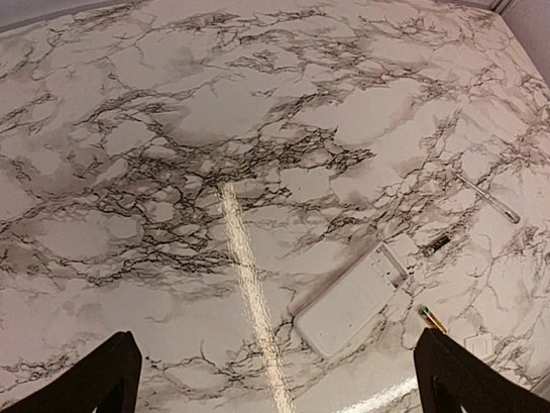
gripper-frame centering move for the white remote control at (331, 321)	5.3 centimeters to the right, then 16.1 centimeters down.
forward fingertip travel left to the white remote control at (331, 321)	15.7 centimeters.
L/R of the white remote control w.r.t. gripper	Right.
